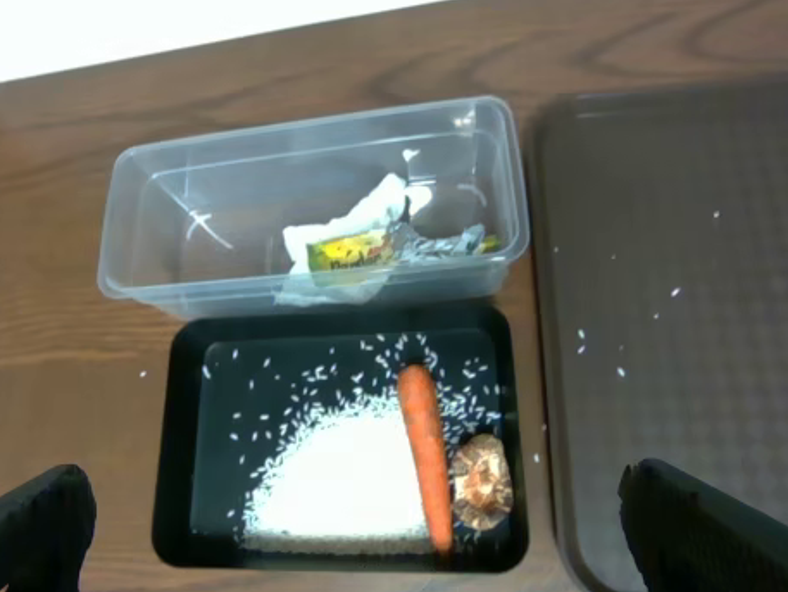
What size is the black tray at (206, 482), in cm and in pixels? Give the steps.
Physical span ≈ 27.3 cm
Edges: (162, 437), (518, 437)
Span in the image = 518 - 162 = 356 px
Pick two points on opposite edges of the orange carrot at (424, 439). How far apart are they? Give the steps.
Physical span ≈ 13.3 cm
Edges: (413, 366), (443, 553)
Span in the image = √((443 - 413)² + (553 - 366)²) = 189 px
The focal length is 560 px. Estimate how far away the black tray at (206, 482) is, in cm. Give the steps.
Distance = focal length · physical span / span in the image = 560 · 27.3 / 356 = 42.9 cm
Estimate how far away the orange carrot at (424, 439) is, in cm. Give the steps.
Distance = focal length · physical span / span in the image = 560 · 13.3 / 189 = 39.4 cm
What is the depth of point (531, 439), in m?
0.416
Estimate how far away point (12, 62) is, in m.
0.640
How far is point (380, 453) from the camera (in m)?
0.432
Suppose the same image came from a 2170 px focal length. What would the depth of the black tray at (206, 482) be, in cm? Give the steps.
Distance = focal length · physical span / span in the image = 2170 · 27.3 / 356 = 166.4 cm
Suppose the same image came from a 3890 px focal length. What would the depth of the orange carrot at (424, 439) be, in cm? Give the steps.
Distance = focal length · physical span / span in the image = 3890 · 13.3 / 189 = 273.7 cm
